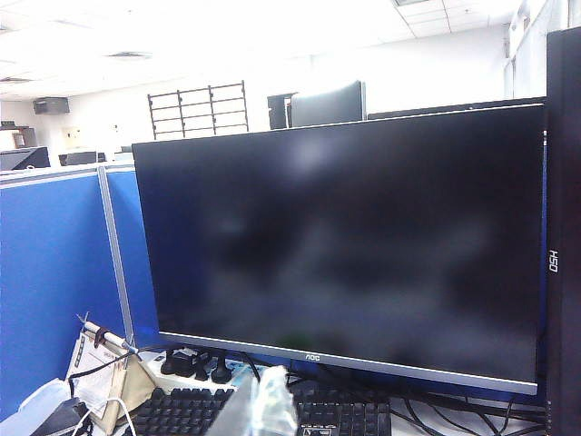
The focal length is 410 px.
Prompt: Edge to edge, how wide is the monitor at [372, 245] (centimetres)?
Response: Best guess: 36.3cm.

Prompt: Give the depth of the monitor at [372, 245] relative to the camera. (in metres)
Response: Roughly 0.583m.

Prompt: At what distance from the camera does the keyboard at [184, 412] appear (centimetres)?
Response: Roughly 70.2cm from the viewpoint.

